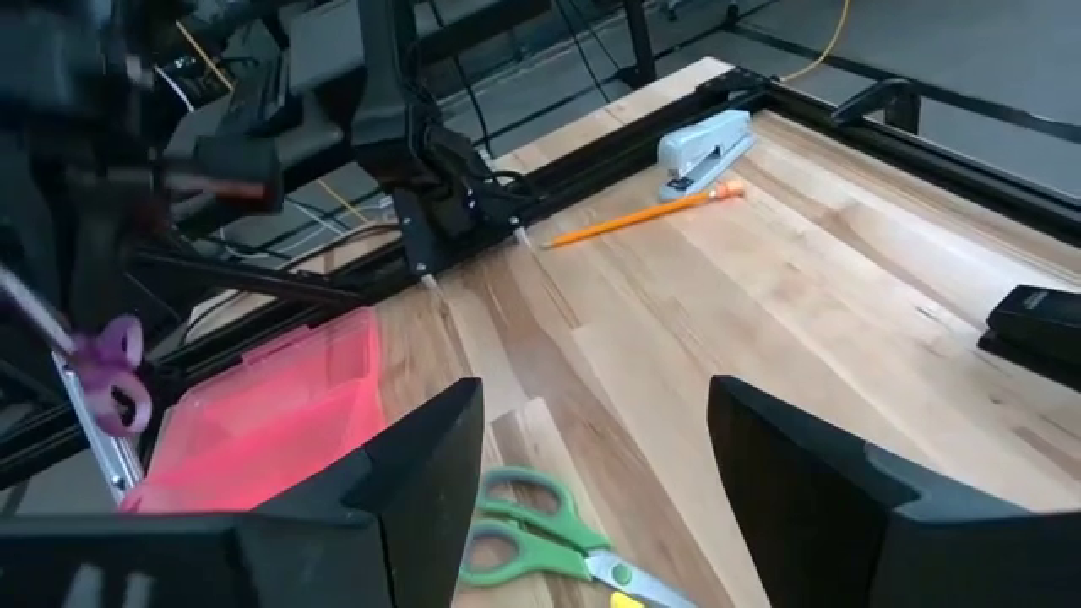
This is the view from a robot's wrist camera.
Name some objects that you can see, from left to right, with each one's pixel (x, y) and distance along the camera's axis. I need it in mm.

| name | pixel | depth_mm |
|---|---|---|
| pink plastic box | [306, 399] | 495 |
| green scissors | [559, 542] | 330 |
| light blue stapler | [695, 156] | 531 |
| orange pencil | [733, 188] | 521 |
| black stapler | [1036, 328] | 301 |

